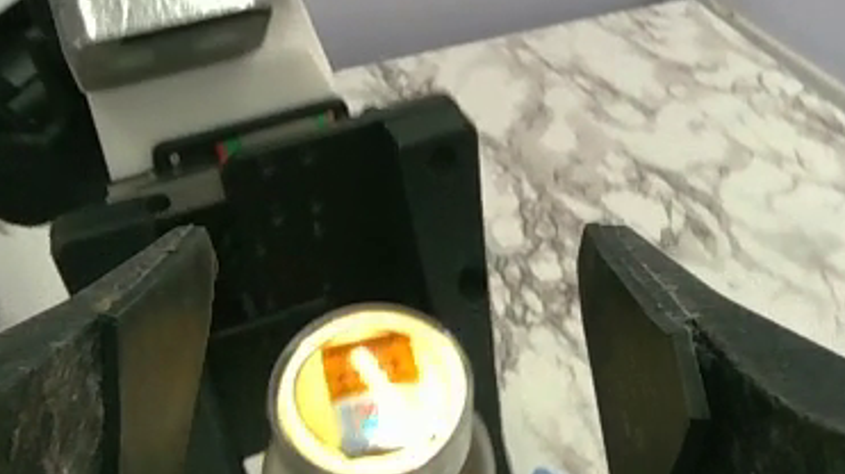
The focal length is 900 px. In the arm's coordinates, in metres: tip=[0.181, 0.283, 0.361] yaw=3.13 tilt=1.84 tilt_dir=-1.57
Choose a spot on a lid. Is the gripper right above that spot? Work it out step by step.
Lid: at (370, 388)
Going straight down, the gripper lands at: (390, 395)
Gap right in the picture ≈ -0.004 m
Gap up in the picture ≈ 0.002 m
Picture right, in the arm's axes = (cos(yaw), sin(yaw)) = (cos(3.13), sin(3.13)) = (-1.000, 0.012)
Picture up, in the arm's axes = (-sin(yaw), cos(yaw)) = (-0.012, -1.000)
Move = gap right × picture right + gap up × picture up = -0.004 × (-1.000, 0.012) + 0.002 × (-0.012, -1.000) = (0.004, -0.002) m
Target = tip + move = (0.181, 0.283) + (0.004, -0.002) = (0.185, 0.281) m
Distance to move = √(0.004² + (-0.002)²) = 0.004 m
Lined up (within 0.02 m)? 0.004 < 0.02, so yes
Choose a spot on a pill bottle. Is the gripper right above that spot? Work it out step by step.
Pill bottle: at (379, 459)
Going straight down, the gripper lands at: (390, 395)
Gap right in the picture ≈ -0.002 m
Gap up in the picture ≈ -0.013 m
Picture right, in the arm's axes = (cos(yaw), sin(yaw)) = (cos(3.13), sin(3.13)) = (-1.000, 0.012)
Picture up, in the arm's axes = (-sin(yaw), cos(yaw)) = (-0.012, -1.000)
Move = gap right × picture right + gap up × picture up = -0.002 × (-1.000, 0.012) + (-0.013) × (-0.012, -1.000) = (0.002, 0.013) m
Target = tip + move = (0.181, 0.283) + (0.002, 0.013) = (0.183, 0.296) m
Distance to move = √(0.002² + 0.013²) = 0.013 m
Lined up (within 0.02 m)? 0.013 < 0.02, so yes
